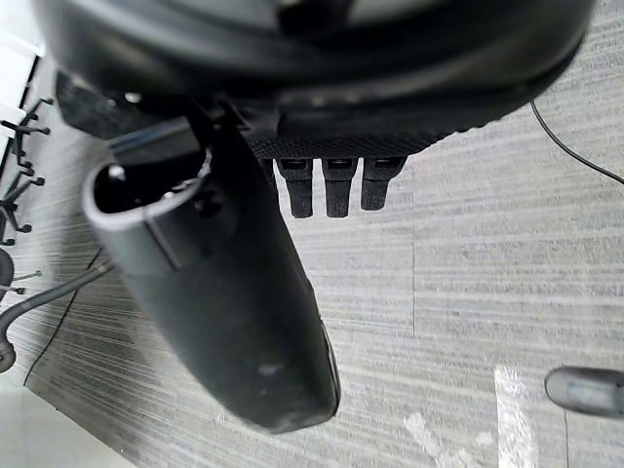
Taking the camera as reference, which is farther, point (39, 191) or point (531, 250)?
point (39, 191)

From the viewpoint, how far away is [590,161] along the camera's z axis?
0.527m

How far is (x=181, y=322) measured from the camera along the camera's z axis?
62 mm

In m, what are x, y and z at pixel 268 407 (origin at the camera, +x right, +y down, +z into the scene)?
(-0.013, 0.044, 0.077)

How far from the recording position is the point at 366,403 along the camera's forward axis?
641 mm

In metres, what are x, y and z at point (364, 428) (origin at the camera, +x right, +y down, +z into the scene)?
(0.100, 0.406, 0.632)

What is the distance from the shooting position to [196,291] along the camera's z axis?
58 mm

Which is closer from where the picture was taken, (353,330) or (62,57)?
(62,57)

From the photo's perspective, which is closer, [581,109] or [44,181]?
[581,109]

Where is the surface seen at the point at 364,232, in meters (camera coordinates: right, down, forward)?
(0.116, -0.013, 0.729)

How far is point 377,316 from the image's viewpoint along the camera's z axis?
66.7 centimetres

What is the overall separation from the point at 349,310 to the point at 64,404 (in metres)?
1.455

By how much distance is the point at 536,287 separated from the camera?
527mm

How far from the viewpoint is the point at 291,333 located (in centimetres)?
7.3

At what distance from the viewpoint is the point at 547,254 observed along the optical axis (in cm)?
53.0

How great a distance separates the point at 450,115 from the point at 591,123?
2.296 ft

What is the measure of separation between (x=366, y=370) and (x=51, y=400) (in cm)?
159.7

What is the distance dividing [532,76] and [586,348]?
0.613 m

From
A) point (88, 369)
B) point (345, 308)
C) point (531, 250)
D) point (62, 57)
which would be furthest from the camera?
point (88, 369)

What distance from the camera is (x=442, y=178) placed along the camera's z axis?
0.657 meters

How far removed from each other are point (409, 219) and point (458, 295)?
0.628 feet

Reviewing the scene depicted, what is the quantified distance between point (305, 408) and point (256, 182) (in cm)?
6.2

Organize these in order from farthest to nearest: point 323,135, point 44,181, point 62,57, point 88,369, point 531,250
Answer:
point 44,181, point 88,369, point 531,250, point 323,135, point 62,57
